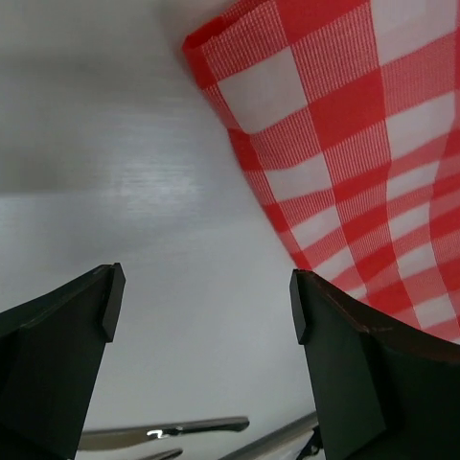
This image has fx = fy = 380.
[request] The cloth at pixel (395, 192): left or right of the hand?
[reply] Confirmed: right.
[request] need to line the fingers up with the knife at pixel (105, 440), which way, left or right?
[reply] Looks like left.
[request] Project the fingertip-to-cloth vector onto the approach axis: how long is it? I need it in centimetres.
[reply] The cloth is 9.1 cm ahead.
